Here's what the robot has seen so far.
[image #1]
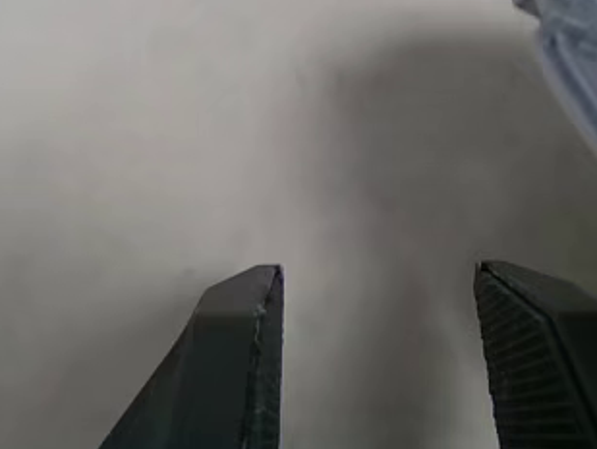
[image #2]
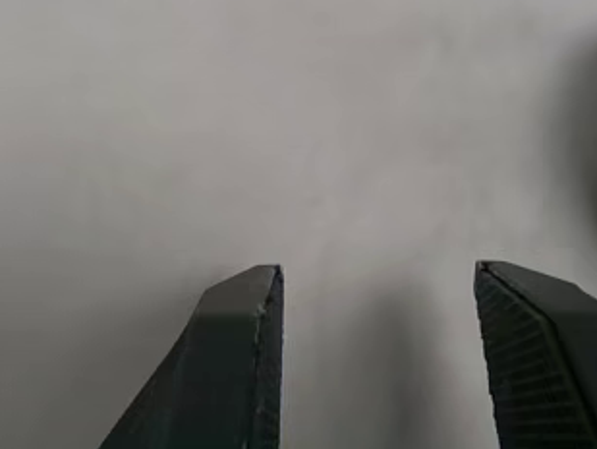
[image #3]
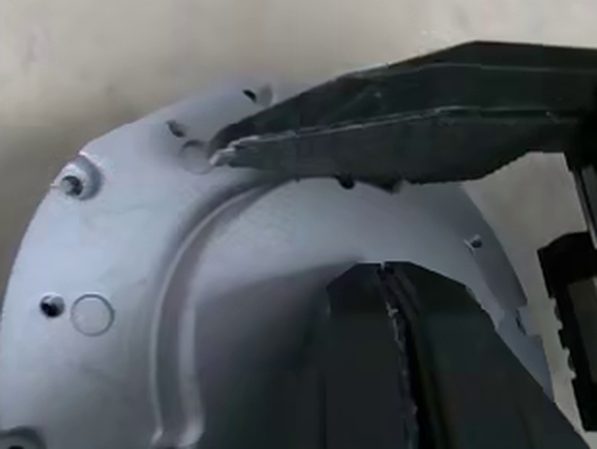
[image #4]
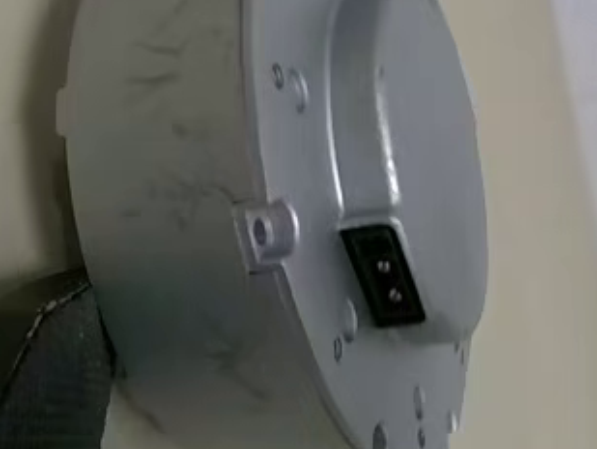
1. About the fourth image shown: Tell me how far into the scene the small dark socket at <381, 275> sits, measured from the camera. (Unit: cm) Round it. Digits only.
10
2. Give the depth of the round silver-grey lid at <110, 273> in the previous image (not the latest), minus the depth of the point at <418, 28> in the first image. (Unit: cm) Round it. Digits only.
-5
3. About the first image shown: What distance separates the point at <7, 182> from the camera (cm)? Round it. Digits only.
12
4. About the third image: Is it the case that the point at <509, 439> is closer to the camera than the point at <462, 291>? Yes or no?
Yes
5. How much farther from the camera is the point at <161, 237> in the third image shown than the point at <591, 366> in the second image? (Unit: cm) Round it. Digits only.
3
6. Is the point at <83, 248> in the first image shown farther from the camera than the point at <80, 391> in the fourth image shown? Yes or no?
Yes
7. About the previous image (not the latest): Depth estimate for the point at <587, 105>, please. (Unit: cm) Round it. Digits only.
12
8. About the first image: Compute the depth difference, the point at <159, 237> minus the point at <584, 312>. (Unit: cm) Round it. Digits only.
4
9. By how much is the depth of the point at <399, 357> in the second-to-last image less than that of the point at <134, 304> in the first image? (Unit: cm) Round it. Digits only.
4
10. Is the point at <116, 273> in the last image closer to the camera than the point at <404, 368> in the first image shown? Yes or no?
Yes
